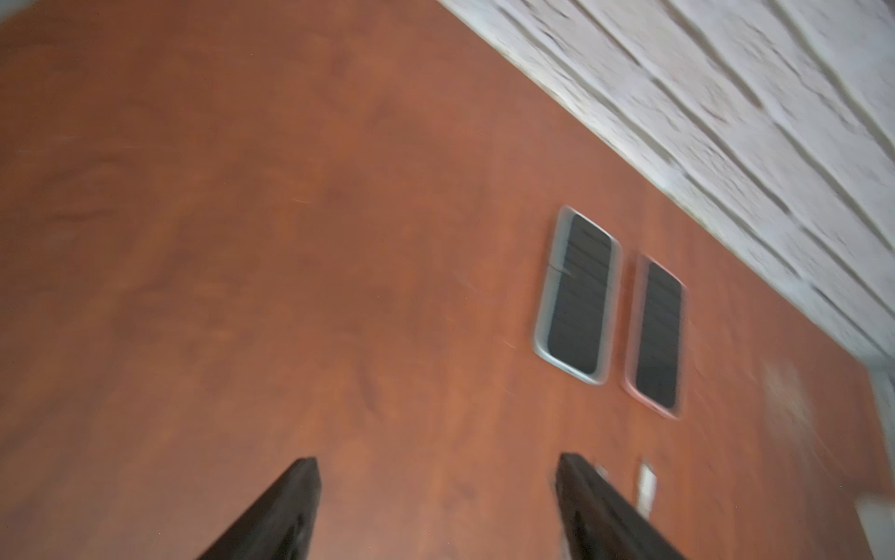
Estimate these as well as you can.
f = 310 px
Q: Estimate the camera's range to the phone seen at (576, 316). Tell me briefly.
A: Its depth is about 281 millimeters.
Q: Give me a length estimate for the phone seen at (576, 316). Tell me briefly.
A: It's about 147 millimeters long.
